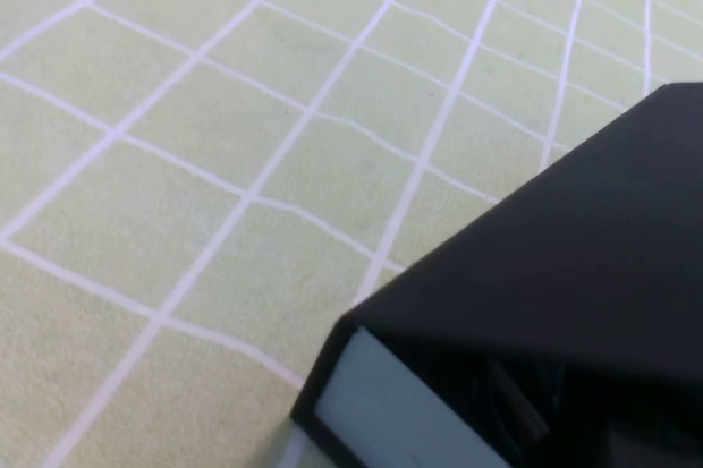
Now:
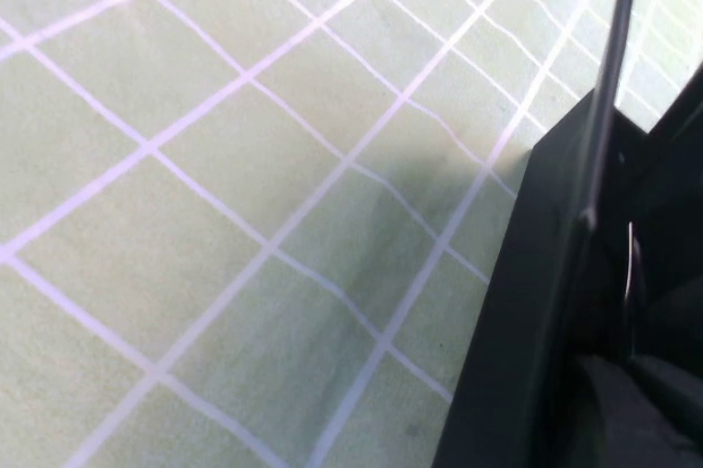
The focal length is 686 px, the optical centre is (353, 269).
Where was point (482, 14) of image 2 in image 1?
[392, 3]
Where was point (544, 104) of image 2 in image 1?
[480, 78]
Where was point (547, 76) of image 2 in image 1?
[478, 48]
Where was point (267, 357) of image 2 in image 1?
[164, 450]
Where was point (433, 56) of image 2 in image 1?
[340, 59]
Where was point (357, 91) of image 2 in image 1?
[252, 117]
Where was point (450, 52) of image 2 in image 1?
[359, 51]
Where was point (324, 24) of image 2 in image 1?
[205, 56]
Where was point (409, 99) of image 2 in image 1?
[317, 111]
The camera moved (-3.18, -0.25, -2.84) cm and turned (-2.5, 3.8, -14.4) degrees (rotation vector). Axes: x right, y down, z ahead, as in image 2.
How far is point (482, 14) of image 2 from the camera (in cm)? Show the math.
Same point in image 1: (392, 3)
Lens distortion: small
Corrected for the turn = (392, 3) rotated by (2.5, -3.8, 14.4) degrees = (417, -18)
Shift in x = 417 - 482 = -65 px
Pixels from centre = 417 - 353 = 64 px
Depth = (focal length · move right - pixels from centre · move ahead) / shift = (686 · (-3.18) - 64 · (-2.84)) / (-65) = (-2181.48 - (-181.76)) / (-65) = -1999.72 / (-65) = 30.8 cm
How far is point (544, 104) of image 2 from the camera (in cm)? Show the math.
Same point in image 1: (480, 78)
Lens distortion: small
Corrected for the turn = (480, 78) rotated by (2.5, -3.8, 14.4) degrees = (482, 80)
Shift in x = 482 - 544 = -62 px
Pixels from centre = 482 - 353 = 129 px
Depth = (focal length · move right - pixels from centre · move ahead) / shift = (686 · (-3.18) - 129 · (-2.84)) / (-62) = (-2181.48 - (-366.36)) / (-62) = -1815.12 / (-62) = 29.3 cm
